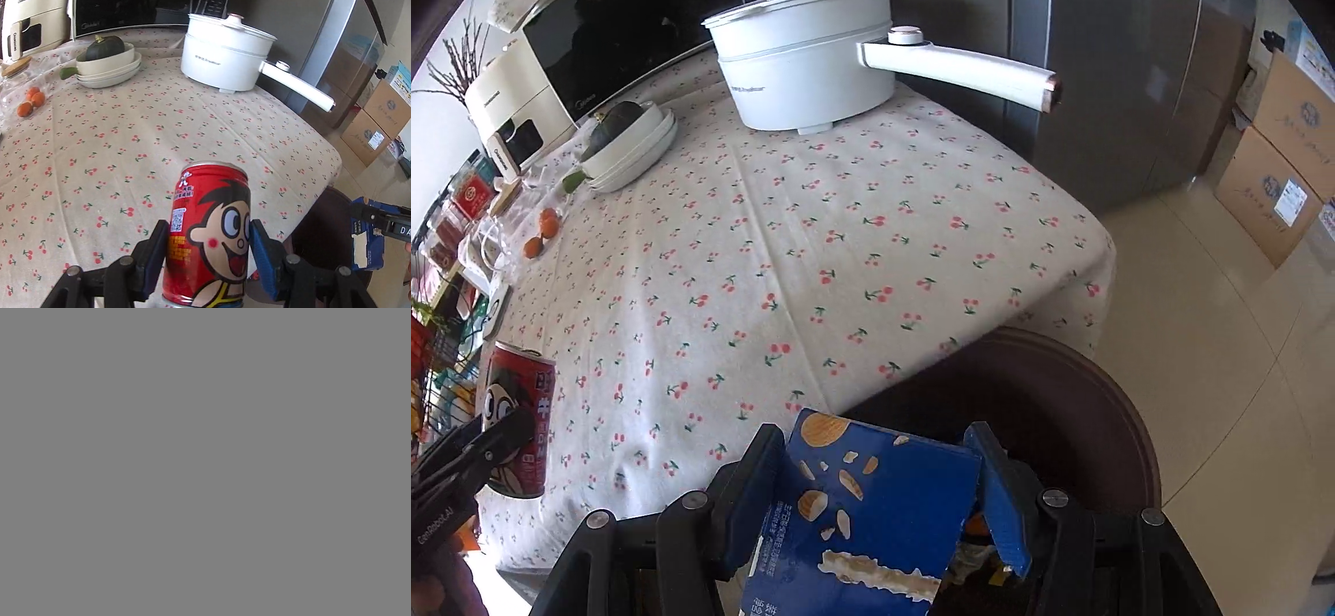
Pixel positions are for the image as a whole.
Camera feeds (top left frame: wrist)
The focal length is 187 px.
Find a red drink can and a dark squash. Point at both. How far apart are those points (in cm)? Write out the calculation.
Red drink can: at (212, 229), depth ≈ 9.3 cm
Dark squash: at (105, 48), depth ≈ 29.6 cm
Offset in the image plane ≈ 39.3 cm
Depth offset = 29.6 − 9.3 = 20.3 cm
Total distance = √(offset in the image plane² + depth offset²) = √(39.3² + 20.3²) = 44.2 cm
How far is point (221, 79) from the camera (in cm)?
39.7
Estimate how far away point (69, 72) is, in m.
0.29
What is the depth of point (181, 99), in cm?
36.5
